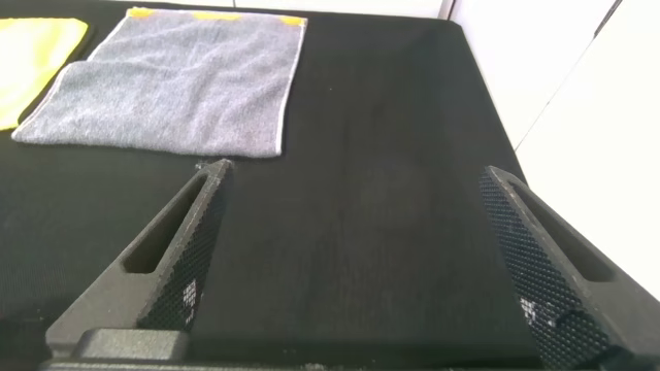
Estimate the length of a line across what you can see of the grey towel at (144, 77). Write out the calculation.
Physical span: about 32.6 cm
Edge pixels: (61, 72), (288, 88)
Span in the image = sqrt((288 - 61)^2 + (88 - 72)^2) = 228 px
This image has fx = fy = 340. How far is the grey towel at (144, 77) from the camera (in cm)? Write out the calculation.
Depth = focal length * physical span / span in the image = 340 * 32.6 / 228 = 48.6 cm
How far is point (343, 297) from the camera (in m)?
0.305
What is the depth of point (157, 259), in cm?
8.7
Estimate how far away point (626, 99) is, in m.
0.281
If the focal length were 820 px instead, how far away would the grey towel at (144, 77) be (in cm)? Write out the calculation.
Depth = focal length * physical span / span in the image = 820 * 32.6 / 228 = 117.2 cm
